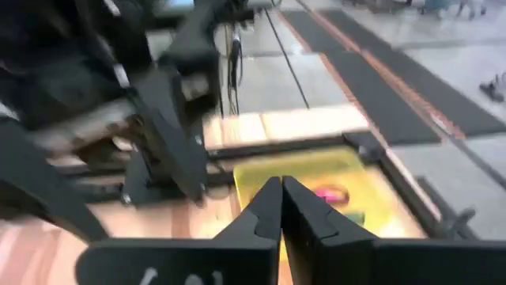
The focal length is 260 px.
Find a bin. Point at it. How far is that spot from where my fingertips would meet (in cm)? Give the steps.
Where the fingertips would meet: pixel (281, 187), depth ≈ 10.9 cm
Bin: pixel (317, 171), depth ≈ 41.2 cm
Forward = object depth - fingertip depth = 41.2 - 10.9 = 30.3 cm
Right of the fingertips ≈ 8.8 cm
Down from the fingertips ≈ 2.6 cm
Total distance = √(forward² + right² + down²) = √(30.3² + 8.8² + 2.6²) = 31.7 cm
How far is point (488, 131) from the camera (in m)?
1.66
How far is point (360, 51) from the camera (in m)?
2.48
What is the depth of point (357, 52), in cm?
246.0
